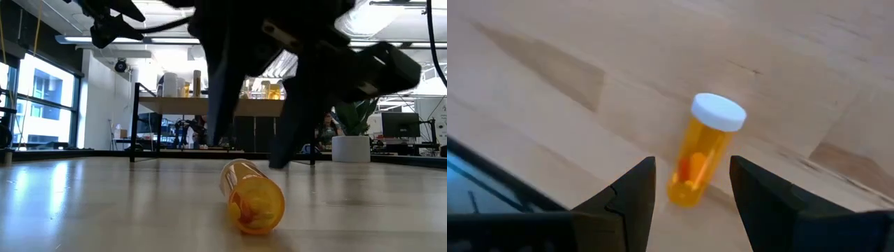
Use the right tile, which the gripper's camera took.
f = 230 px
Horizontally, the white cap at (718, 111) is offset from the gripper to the right.
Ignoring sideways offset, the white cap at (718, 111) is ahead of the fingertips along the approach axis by 0.4 in.
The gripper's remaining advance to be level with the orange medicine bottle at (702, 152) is 0.7 in.
